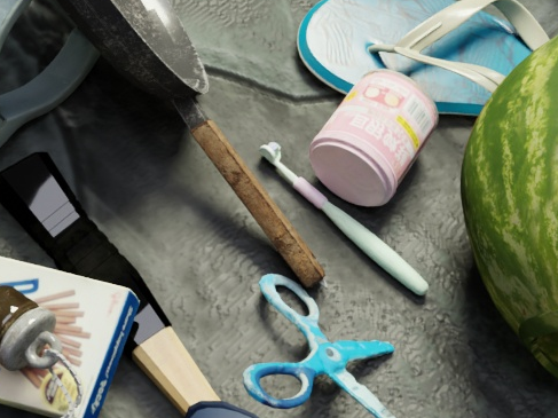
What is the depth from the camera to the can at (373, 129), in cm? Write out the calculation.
Edge pixels: (409, 77), (336, 196)
Real size parallel to the image plane ≈ 9.8 cm
Size in the image = √((409 - 336)² + (196 - 77)²) = 140 px
Focal length ≈ 1050 px
Distance from the camera = focal length · real size / size in the image = 1050 · 9.8 / 140 = 73.5 cm
